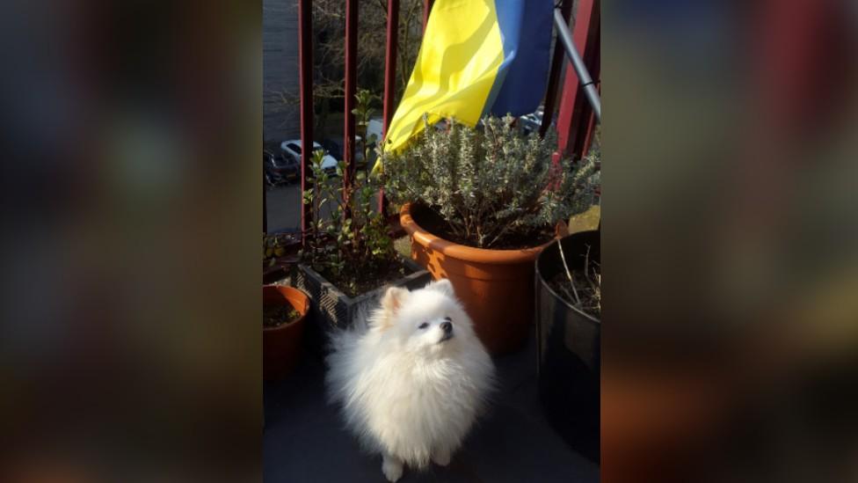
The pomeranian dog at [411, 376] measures 0.24 meters across.
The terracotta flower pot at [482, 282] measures 0.32 meters across.
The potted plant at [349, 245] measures 0.25 meters across.
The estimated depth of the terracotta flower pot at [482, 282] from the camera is 1.19 meters.
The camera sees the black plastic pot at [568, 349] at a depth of 0.98 meters.
